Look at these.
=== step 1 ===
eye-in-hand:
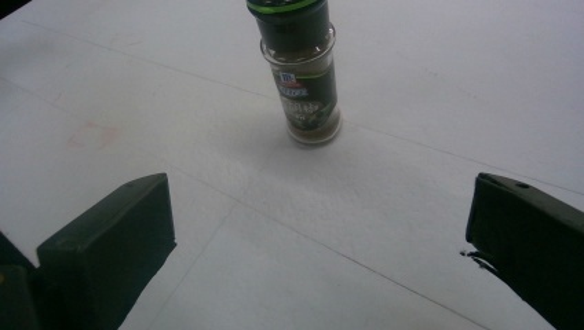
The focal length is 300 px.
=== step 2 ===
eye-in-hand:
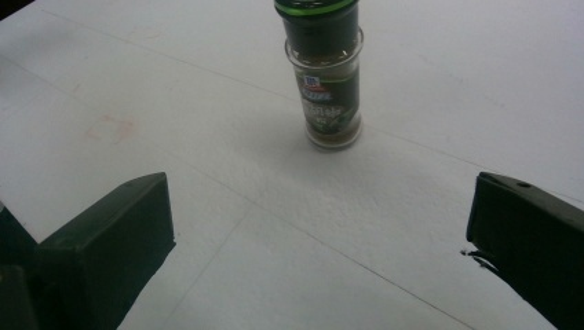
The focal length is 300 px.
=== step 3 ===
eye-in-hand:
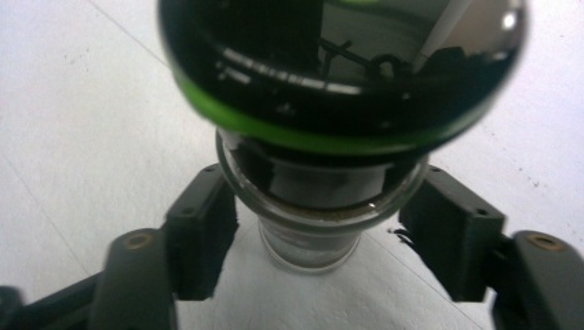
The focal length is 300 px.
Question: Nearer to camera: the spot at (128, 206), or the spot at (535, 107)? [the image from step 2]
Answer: the spot at (128, 206)

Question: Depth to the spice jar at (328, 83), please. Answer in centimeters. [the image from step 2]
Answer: roughly 16.2 centimetres

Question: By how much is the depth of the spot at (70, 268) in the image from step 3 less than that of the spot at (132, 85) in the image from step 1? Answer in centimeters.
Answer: 18.3 centimetres

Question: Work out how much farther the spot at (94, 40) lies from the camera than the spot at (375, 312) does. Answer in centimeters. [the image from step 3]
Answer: roughly 6.9 centimetres

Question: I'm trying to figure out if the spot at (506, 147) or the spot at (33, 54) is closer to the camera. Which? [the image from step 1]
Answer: the spot at (506, 147)

